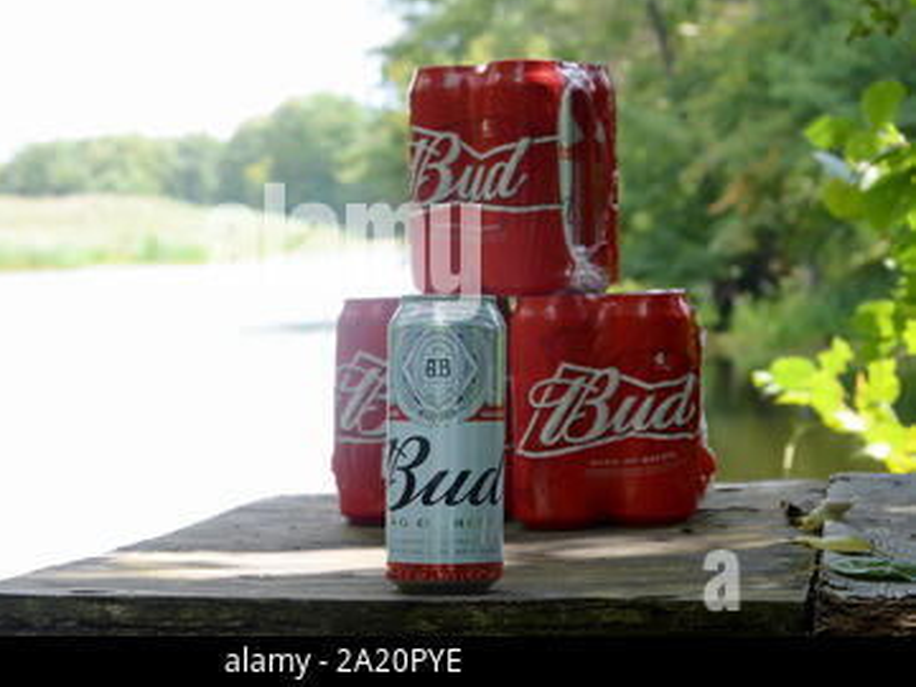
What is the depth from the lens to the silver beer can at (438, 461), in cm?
153.4
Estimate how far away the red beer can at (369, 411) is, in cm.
185.2
